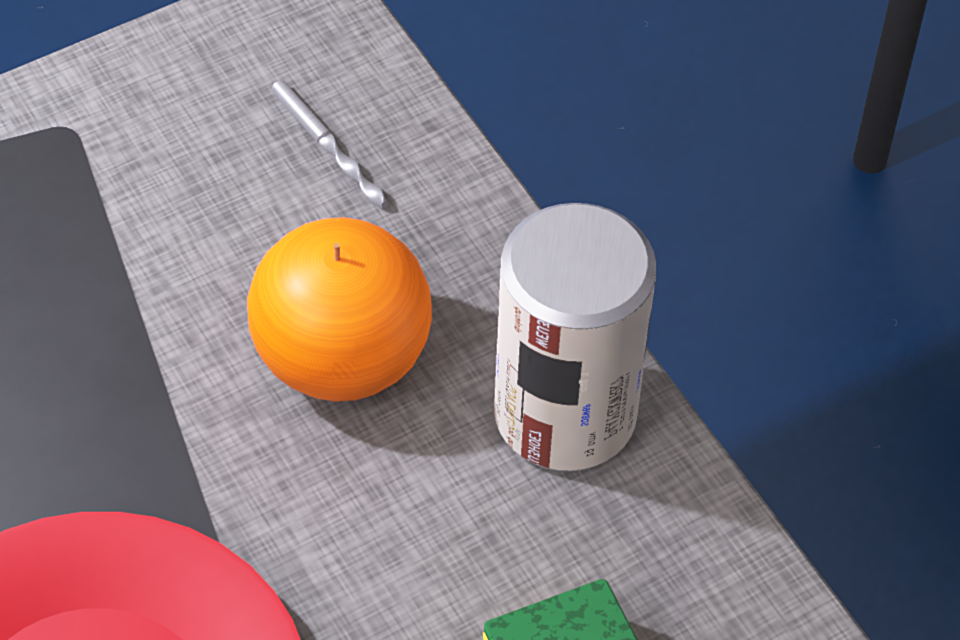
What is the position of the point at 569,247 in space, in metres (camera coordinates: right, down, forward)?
(0.038, -0.031, 1.049)

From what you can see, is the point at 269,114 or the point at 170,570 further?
the point at 269,114

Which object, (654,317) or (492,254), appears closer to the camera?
(492,254)

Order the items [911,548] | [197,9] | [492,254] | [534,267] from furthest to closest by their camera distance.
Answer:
[911,548]
[197,9]
[492,254]
[534,267]

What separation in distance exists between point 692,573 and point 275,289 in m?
0.224

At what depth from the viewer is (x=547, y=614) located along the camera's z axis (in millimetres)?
1053

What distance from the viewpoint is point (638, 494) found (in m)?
1.122

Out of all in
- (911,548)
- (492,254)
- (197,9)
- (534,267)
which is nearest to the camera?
(534,267)

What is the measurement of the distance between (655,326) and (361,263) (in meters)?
0.842

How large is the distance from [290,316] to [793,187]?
972mm

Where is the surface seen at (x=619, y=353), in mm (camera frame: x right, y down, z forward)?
(60, 14, 1055)

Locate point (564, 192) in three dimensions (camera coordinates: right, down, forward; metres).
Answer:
(0.068, -0.103, 1.992)

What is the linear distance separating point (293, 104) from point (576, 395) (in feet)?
0.844

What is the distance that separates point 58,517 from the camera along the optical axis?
1088 mm

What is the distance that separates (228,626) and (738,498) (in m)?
0.238

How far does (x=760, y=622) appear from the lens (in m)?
1.086

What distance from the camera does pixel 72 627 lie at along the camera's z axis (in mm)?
1072

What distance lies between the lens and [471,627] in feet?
3.548

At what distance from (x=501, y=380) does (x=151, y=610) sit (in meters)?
0.184

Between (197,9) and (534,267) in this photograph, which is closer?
(534,267)

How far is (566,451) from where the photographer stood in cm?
111.0

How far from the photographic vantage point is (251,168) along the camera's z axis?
122.5cm

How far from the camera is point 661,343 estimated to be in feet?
6.263
